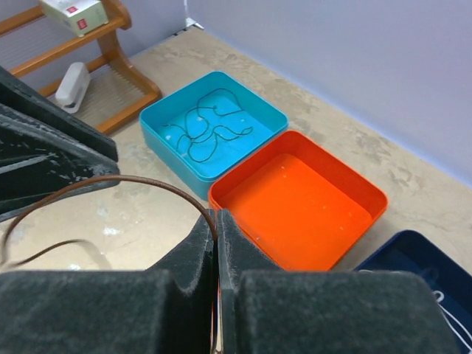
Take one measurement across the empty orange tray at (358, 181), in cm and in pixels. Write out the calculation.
True size ~ 19.2 cm
Edge pixels: (249, 157), (351, 246)
Size in the image = sqrt((351 - 249)**2 + (246 - 157)**2) = 135 px
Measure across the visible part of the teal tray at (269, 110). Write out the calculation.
True size ~ 19.6 cm
Edge pixels: (165, 163), (249, 90)
Size in the image = sqrt((249 - 165)**2 + (163 - 90)**2) = 111 px
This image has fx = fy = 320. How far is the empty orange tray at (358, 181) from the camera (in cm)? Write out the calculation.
Depth = focal length * true size / size in the image = 320 * 19.2 / 135 = 45.5 cm
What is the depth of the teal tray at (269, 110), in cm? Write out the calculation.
Depth = focal length * true size / size in the image = 320 * 19.6 / 111 = 56.5 cm
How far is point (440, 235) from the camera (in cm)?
45.8
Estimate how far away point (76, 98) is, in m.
0.586
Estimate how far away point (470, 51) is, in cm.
40.8
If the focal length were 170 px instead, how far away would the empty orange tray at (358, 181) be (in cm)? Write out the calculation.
Depth = focal length * true size / size in the image = 170 * 19.2 / 135 = 24.2 cm
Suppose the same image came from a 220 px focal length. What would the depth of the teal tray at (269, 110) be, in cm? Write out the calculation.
Depth = focal length * true size / size in the image = 220 * 19.6 / 111 = 38.8 cm
